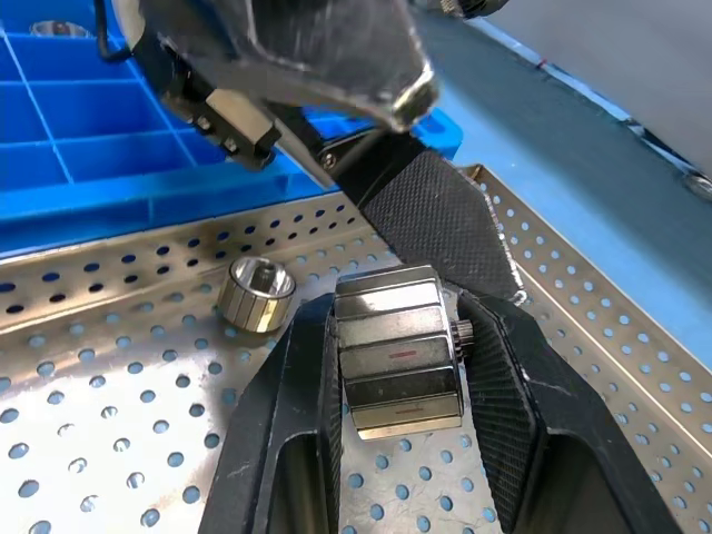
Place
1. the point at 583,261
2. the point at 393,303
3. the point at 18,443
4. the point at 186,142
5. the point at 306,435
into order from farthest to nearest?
the point at 583,261 > the point at 186,142 > the point at 18,443 > the point at 393,303 > the point at 306,435

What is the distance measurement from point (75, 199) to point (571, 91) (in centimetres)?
67.2

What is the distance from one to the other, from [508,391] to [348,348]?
0.104 feet

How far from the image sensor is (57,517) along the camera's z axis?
140 mm

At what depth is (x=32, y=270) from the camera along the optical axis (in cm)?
16.3

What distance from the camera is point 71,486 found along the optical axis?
14.7 cm

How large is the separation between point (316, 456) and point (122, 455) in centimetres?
13.2

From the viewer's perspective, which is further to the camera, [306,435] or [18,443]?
[18,443]

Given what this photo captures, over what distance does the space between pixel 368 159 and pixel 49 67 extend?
0.826 ft

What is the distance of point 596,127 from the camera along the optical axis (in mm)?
557

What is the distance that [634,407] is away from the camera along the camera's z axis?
0.258 meters

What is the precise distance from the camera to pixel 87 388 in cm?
17.0

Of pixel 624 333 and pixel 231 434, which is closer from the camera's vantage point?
pixel 231 434

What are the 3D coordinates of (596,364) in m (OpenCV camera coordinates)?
(0.154, 0.062, 0.273)

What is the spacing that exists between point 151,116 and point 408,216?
0.209m

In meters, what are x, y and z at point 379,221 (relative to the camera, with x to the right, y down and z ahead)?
(0.008, -0.012, 0.124)

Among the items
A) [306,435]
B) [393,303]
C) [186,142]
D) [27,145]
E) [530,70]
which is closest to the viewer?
[306,435]

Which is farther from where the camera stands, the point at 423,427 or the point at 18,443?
the point at 18,443

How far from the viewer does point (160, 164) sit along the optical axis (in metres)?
0.242

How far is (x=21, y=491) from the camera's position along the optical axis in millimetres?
143

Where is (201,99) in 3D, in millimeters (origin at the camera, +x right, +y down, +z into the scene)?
(-37, -41, 109)

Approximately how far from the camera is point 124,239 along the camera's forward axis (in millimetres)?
178
